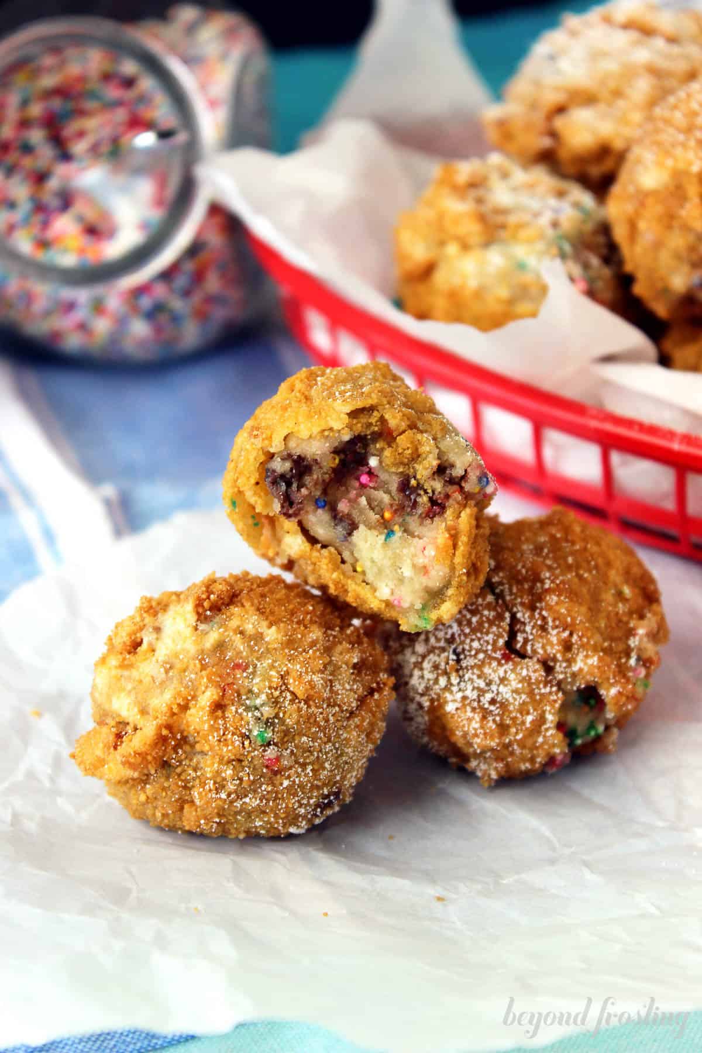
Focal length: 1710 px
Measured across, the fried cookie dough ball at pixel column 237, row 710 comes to 46 millimetres.
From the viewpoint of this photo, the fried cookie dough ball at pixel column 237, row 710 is 241 millimetres away.
